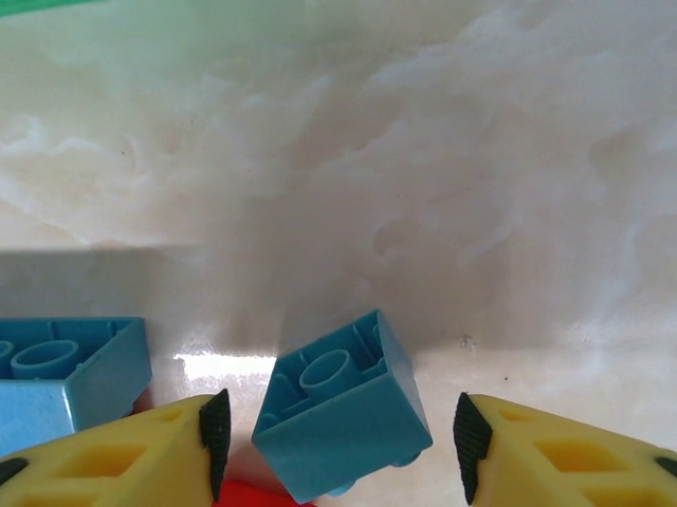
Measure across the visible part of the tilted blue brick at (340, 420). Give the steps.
Physical span ≈ 3.5 cm
Edges: (303, 346), (367, 474)
Span in the image = √((367 − 303)² + (474 − 346)²) = 143 px
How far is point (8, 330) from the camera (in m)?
0.109
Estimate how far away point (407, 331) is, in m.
0.110
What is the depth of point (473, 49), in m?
0.092
